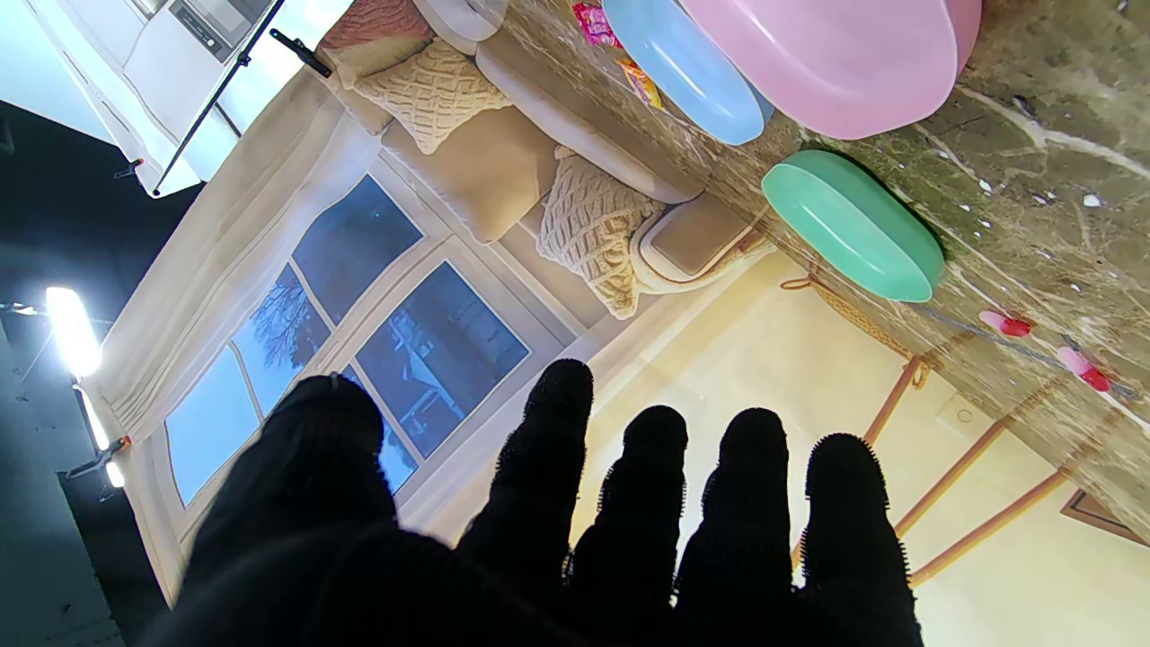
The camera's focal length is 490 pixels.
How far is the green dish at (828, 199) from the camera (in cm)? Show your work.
Real size ≈ 12.2 cm
Edges: (785, 160), (932, 294)
Size in the image = sqrt((932 - 785)^2 + (294 - 160)^2) = 199 px
Distance = focal length * real size / size in the image = 490 * 12.2 / 199 = 30.0 cm
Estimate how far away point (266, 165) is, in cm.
97.3
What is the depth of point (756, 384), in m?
0.56
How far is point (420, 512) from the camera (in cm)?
63.1
